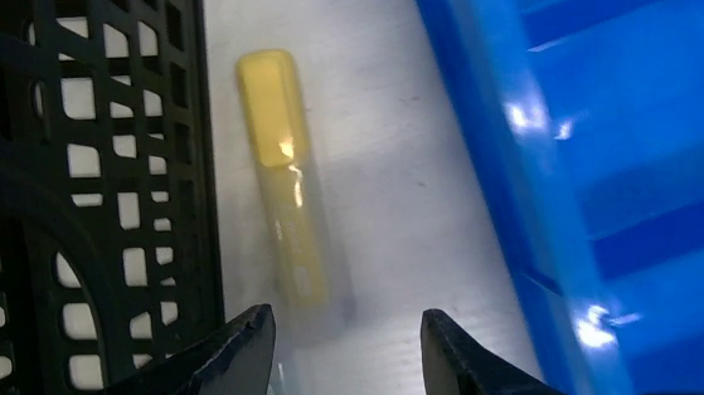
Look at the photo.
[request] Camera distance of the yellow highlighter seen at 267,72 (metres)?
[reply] roughly 0.188 metres
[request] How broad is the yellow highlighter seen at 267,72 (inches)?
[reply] roughly 0.9 inches
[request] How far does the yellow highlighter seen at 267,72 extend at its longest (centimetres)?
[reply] roughly 11.4 centimetres
